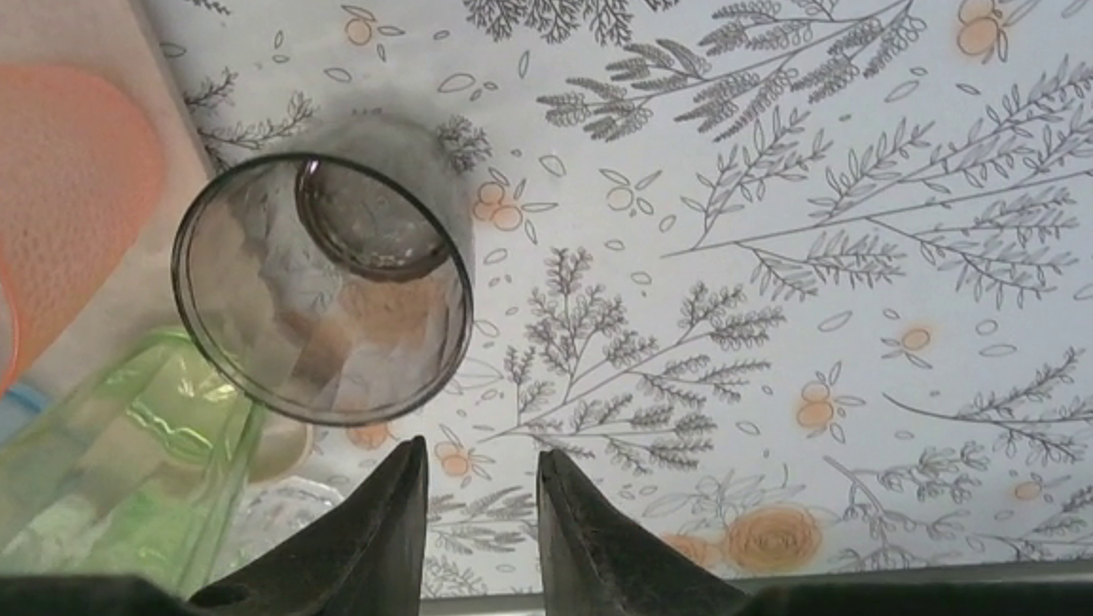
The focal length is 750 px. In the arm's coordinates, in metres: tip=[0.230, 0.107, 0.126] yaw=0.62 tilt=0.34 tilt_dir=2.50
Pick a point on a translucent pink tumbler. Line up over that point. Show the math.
Translucent pink tumbler: pixel (21, 169)
Where the gripper would land: (526, 243)
Offset right in the image ~ -0.109 m
Offset up in the image ~ 0.045 m
Image right, in the arm's axes = (cos(yaw), sin(yaw)) = (cos(0.62), sin(0.62)) = (0.814, 0.581)
Image up, in the arm's axes = (-sin(yaw), cos(yaw)) = (-0.581, 0.814)
Move = offset right * image right + offset up * image up = -0.109 * (0.814, 0.581) + 0.045 * (-0.581, 0.814) = (-0.115, -0.027) m
New position = tip + move = (0.230, 0.107) + (-0.115, -0.027) = (0.115, 0.080) m
Length of the move = sqrt((-0.115)**2 + (-0.027)**2) = 0.118 m
Lined up before the move (within 0.02 m)? 0.118 >= 0.02, so no
